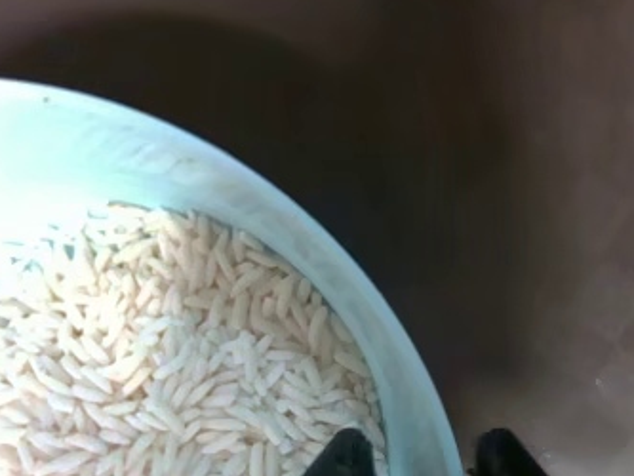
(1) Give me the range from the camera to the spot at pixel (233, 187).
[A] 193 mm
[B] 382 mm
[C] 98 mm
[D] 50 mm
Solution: [C]
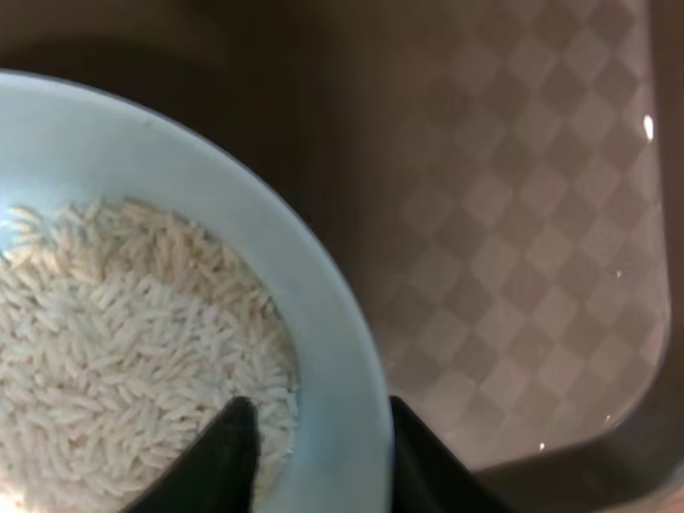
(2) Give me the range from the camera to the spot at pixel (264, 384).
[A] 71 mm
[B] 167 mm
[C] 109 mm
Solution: [C]
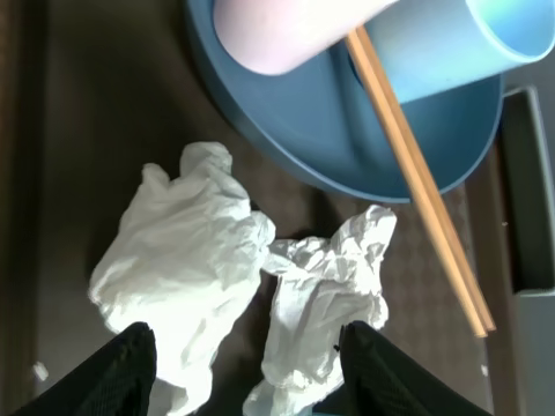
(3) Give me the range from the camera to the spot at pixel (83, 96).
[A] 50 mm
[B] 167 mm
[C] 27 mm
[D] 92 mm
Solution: [B]
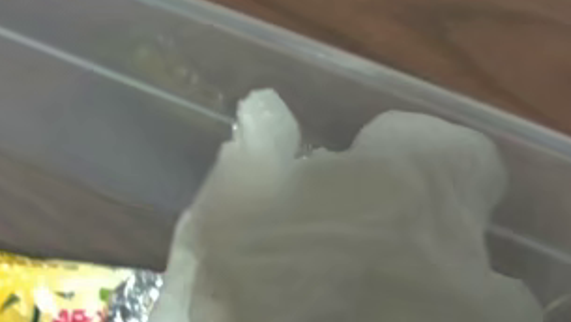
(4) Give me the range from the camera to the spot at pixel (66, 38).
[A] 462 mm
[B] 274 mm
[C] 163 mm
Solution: [C]
